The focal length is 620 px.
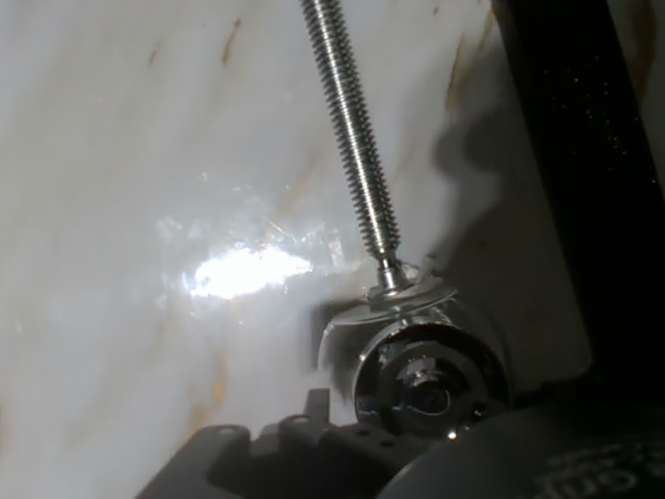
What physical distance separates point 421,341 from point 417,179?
99mm

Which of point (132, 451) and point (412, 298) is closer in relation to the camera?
point (412, 298)

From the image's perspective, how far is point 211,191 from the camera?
0.966 feet

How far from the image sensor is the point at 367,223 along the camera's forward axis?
28.3 cm

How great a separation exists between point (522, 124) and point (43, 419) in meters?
0.265

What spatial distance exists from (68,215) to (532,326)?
0.225 meters

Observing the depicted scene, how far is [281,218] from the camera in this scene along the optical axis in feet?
0.966

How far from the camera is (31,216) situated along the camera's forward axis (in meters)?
0.295

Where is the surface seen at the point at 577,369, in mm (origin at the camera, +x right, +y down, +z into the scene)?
(115, 57, 297)

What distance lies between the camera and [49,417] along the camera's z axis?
11.72 inches

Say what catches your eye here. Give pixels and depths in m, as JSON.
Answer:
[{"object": "shiny round lid", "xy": [423, 381], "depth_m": 0.215}]

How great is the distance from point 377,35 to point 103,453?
236mm

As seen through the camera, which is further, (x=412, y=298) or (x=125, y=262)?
(x=125, y=262)

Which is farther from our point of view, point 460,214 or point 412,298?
point 460,214

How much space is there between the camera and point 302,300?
11.65 inches

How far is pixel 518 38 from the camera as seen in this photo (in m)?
0.284

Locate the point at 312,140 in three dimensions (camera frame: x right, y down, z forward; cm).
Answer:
(-0.9, -5.1, 29.3)

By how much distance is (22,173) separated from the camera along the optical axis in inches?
11.59
